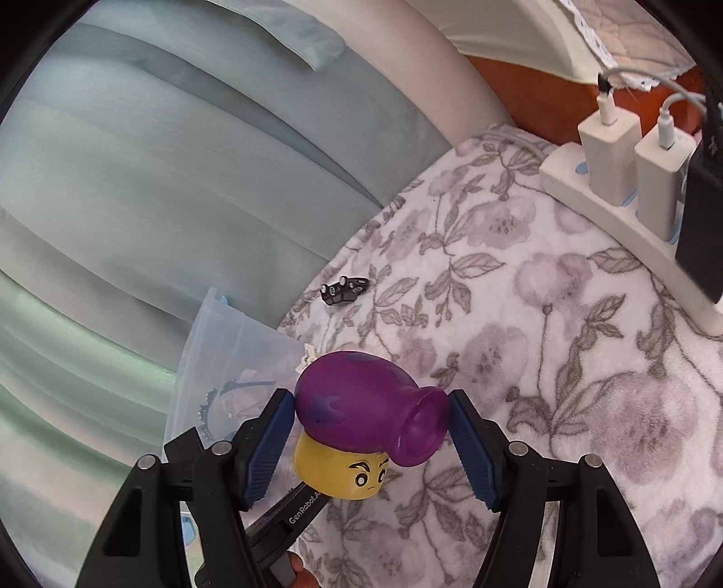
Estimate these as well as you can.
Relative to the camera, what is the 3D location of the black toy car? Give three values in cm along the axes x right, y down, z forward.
[-2.7, -3.0, 32.3]
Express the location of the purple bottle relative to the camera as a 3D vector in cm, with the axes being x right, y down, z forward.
[-0.3, 3.2, 10.2]
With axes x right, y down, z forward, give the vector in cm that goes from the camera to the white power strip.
[14.1, -9.9, 13.9]
